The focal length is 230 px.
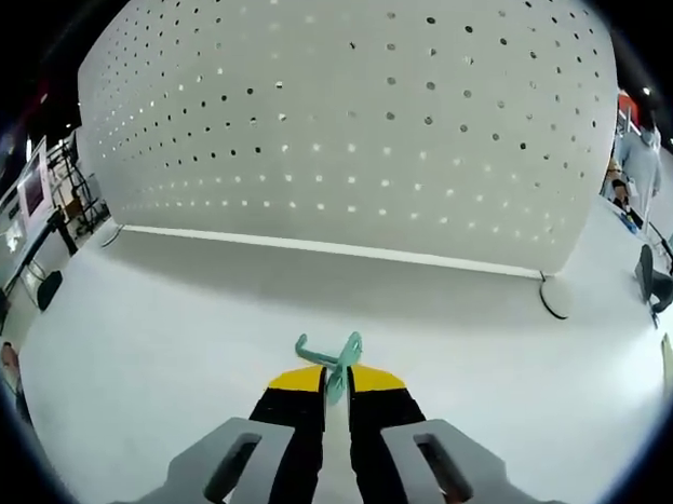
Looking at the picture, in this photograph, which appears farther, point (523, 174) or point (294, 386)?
point (523, 174)

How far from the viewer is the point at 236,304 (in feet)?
0.572

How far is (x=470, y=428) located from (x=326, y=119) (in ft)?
0.746

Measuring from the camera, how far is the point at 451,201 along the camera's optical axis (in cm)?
16.2

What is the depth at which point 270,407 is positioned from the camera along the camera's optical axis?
0.213 ft

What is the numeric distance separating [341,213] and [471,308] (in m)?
0.137

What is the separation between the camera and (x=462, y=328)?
0.148 m

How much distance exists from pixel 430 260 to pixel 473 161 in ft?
0.332

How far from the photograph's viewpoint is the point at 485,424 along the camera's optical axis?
0.293 feet

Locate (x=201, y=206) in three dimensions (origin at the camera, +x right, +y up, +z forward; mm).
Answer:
(-150, 52, 219)

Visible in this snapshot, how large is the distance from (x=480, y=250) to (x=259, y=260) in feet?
0.695

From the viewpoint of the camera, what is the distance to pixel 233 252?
0.743 ft

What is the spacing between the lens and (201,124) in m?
0.155

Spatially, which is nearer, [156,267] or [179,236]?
[156,267]

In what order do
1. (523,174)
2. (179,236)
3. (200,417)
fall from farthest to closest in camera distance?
(179,236) → (523,174) → (200,417)

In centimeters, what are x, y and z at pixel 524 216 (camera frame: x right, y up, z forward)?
(16.4, 3.3, 14.8)

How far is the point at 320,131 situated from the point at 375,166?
48mm

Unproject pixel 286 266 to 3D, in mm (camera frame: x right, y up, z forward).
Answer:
(-46, -13, 208)

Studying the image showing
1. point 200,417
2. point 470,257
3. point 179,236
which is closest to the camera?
point 200,417

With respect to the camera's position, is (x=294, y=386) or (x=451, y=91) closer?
(x=294, y=386)

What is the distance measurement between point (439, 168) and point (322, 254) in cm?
13.0

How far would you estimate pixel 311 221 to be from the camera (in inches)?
8.08

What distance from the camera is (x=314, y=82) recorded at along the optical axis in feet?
0.409
